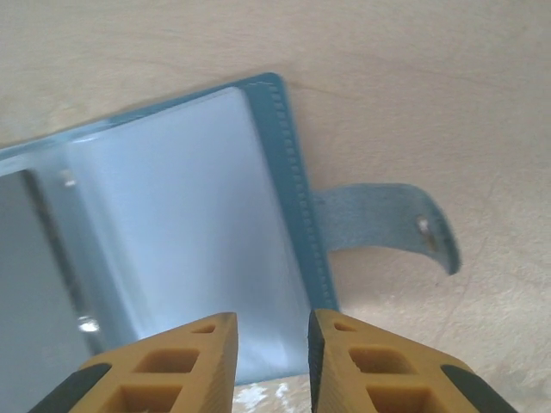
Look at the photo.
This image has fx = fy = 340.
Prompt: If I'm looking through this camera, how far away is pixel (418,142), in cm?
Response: About 11.5 centimetres.

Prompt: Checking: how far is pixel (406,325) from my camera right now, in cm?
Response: About 12.4 centimetres.

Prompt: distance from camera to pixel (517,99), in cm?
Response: About 11.2 centimetres.

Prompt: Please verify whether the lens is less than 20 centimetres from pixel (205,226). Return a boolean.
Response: True

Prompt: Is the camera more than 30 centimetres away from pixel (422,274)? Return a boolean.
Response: False

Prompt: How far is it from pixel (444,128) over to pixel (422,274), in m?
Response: About 0.052 metres.

